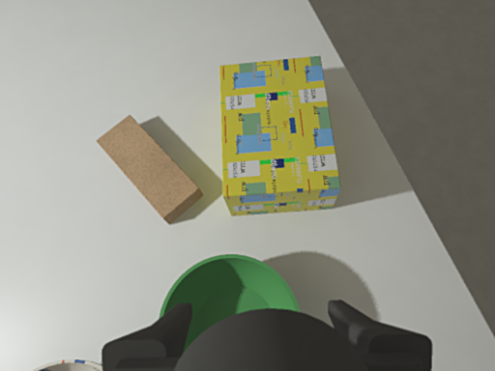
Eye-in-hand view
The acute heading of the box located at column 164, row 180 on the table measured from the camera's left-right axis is 47°.
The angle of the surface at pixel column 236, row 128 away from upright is 90°.
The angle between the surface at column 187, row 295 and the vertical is 24°.
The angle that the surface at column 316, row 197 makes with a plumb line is 0°.
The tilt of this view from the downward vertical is 22°.
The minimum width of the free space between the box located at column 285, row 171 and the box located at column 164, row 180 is 3.4 cm.
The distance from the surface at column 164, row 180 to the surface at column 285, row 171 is 15.2 cm.
